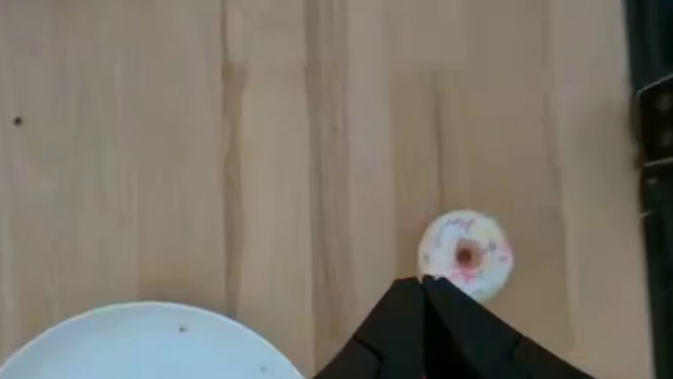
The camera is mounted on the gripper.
Which is closer to the camera if you compare the surface at (375, 319) and the surface at (188, 117)? Tell me briefly.
Answer: That would be the surface at (375, 319).
From this vantage point, how far off is the whitish mini donut at (465, 250) in cm? Tell me briefly.
Answer: Its depth is about 26.5 cm.
I'd like the distance from the camera to the surface at (490, 51). Report lengths in cm. Tell me briefly.
Answer: It's roughly 29.8 cm from the lens.
